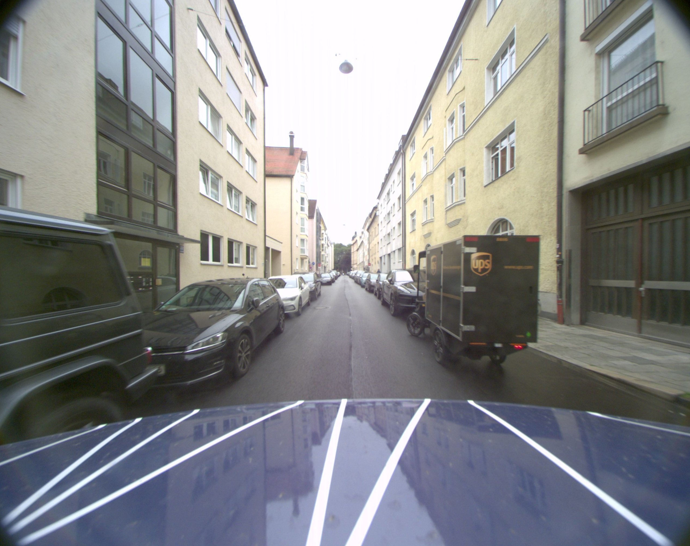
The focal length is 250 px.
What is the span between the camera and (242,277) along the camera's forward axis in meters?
12.0

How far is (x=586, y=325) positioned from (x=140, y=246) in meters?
12.1

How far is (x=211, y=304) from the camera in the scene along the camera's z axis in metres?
5.67

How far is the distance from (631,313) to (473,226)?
6.66 m

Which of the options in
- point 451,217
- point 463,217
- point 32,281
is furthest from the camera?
point 451,217

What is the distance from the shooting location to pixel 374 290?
1639 cm

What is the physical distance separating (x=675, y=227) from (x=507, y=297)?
187 inches

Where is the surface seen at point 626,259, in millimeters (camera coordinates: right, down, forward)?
(6313, -299, 5534)

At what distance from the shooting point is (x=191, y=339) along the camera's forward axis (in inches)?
129

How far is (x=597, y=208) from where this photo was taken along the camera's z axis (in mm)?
6366

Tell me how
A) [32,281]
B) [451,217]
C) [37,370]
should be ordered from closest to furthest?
[37,370]
[32,281]
[451,217]

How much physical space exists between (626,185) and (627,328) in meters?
3.20

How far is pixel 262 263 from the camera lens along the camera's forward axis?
16698 mm

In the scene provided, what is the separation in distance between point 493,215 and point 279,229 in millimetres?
22377

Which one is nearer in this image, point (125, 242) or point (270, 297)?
point (270, 297)

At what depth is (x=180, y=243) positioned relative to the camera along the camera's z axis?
7.54 meters

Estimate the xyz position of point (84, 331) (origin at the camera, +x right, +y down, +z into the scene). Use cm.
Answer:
(-188, 42, 177)

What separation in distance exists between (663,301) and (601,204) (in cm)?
253

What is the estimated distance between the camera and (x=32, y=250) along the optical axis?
155cm

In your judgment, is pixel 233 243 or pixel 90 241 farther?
pixel 233 243

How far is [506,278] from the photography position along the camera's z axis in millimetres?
3047

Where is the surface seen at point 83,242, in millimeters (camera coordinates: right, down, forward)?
(-5620, -651, 5282)

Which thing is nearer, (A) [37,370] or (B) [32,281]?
(A) [37,370]
